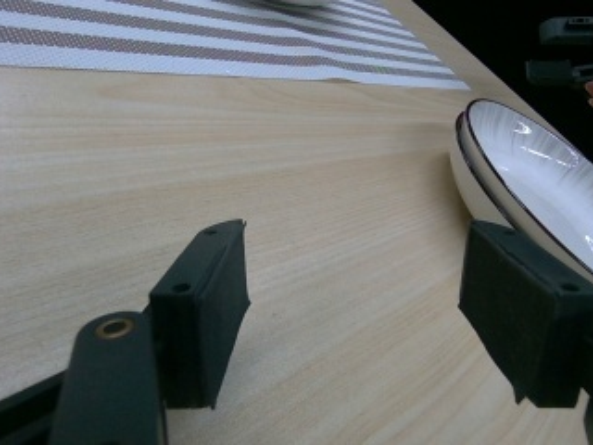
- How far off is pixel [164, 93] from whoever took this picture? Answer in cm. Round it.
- 19 cm.
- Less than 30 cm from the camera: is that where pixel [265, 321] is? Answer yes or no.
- Yes.
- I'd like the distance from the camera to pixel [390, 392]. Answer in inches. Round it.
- 5 in.
